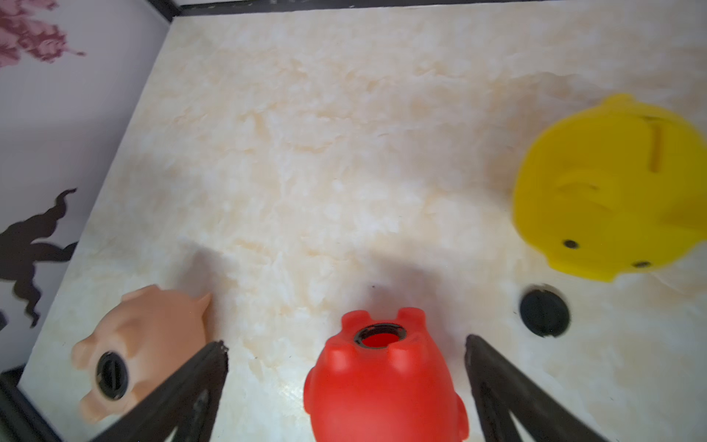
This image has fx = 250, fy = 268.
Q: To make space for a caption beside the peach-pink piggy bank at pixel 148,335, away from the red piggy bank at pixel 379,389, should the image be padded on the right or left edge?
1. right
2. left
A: 2
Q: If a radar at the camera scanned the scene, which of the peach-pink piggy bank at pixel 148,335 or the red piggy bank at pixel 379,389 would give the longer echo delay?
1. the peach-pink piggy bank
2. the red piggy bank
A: 1
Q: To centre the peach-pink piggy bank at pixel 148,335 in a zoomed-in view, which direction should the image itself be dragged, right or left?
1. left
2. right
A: 2
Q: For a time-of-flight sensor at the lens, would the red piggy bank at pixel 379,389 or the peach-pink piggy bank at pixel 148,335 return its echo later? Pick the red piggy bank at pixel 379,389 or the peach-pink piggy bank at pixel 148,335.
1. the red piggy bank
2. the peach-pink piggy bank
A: 2
